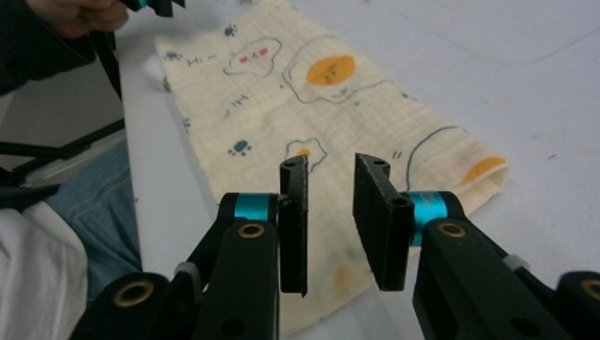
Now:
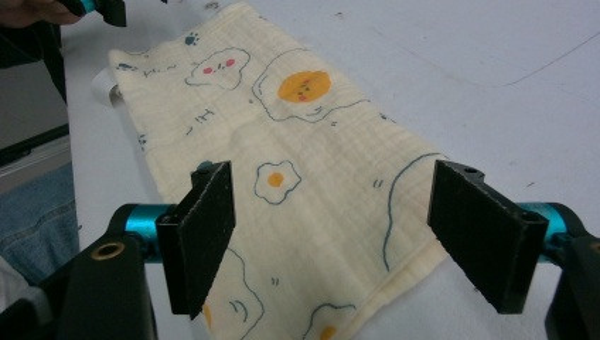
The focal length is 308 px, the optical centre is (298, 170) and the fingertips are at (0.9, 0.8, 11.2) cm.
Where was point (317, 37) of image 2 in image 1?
[345, 24]
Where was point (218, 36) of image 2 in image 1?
[254, 26]
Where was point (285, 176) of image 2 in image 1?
[312, 151]
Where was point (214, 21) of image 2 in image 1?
[251, 13]
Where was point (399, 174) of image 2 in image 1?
[417, 146]
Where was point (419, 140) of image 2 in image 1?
[438, 115]
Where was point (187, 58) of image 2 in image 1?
[226, 48]
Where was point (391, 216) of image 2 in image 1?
[408, 182]
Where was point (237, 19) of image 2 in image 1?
[271, 10]
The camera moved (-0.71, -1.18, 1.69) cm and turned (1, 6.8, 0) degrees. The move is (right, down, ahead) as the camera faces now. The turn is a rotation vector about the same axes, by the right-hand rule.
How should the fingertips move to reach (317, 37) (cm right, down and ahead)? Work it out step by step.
Match in image 1: (345, 24)
Lens distortion: small
Without the rotation = (345, 24) rotated by (-1, -6.8, 0) degrees = (308, 32)
Shift in x = 308 - 317 = -9 px, too small to triangulate
Estimated depth ≈ 27.0 cm
Right of the camera = (x - centre x) * depth / focal length = (317 - 298) * 27.0 / 308 = 1.7 cm
Down from the camera = (y - centre y) * depth / focal length = (37 - 170) * 27.0 / 308 = -11.7 cm
From the fingertips = (right, down, depth) - fingertips = (1.7, -11.7, 27.0) - (0.9, 0.8, 11.2) = (0.8, -12.5, 15.8) cm
Between the fingers? no
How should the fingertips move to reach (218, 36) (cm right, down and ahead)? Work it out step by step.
Match in image 1: (254, 26)
Lens distortion: small
Without the rotation = (254, 26) rotated by (-1, -6.8, 0) degrees = (216, 29)
Shift in y = 29 - 36 = -7 px, too small to triangulate
Estimated depth ≈ 27.4 cm
Right of the camera ≈ -7.2 cm
Down from the camera ≈ -12.1 cm
From the fingertips = (right, down, depth) - fingertips = (-7.2, -12.1, 27.4) - (0.9, 0.8, 11.2) = (-8.1, -12.9, 16.2) cm
Between the fingers? no
